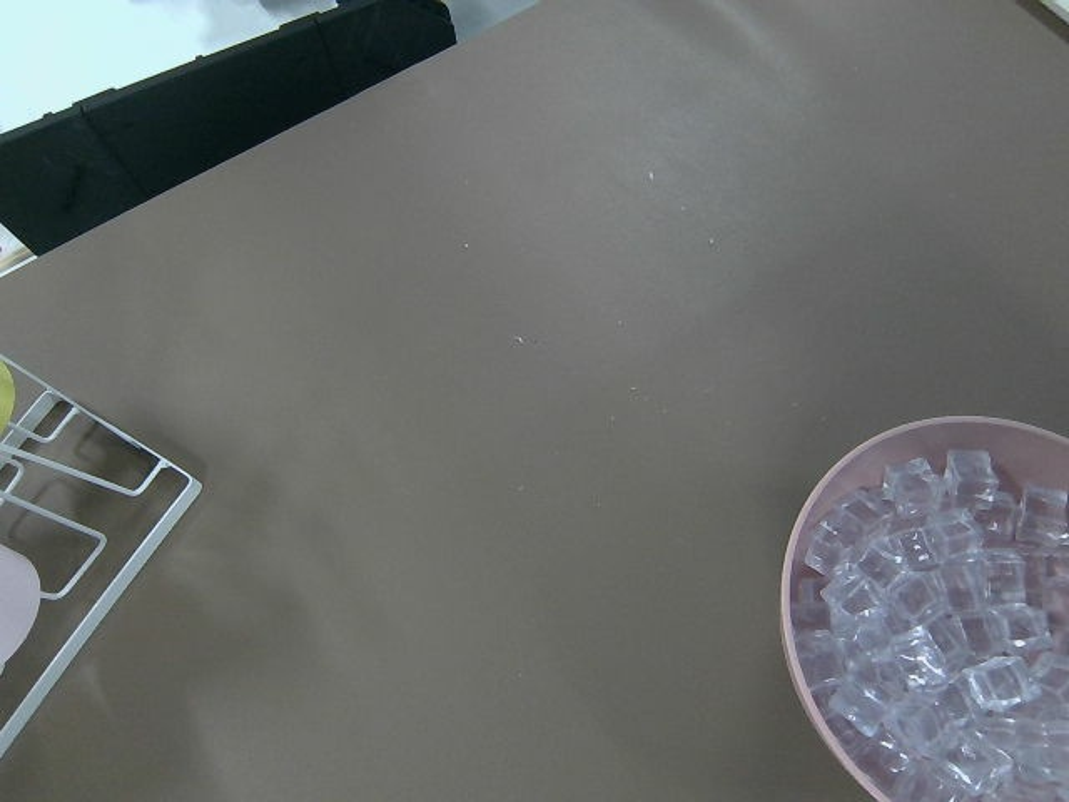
How much distance separates the camera from the ice @ (999, 684)? (Unit: centimeters)
Close to 36.9 cm.
I'm about to grab the ice @ (999, 684). How wide is it? (Unit: centimeters)
It measures about 3.0 cm.
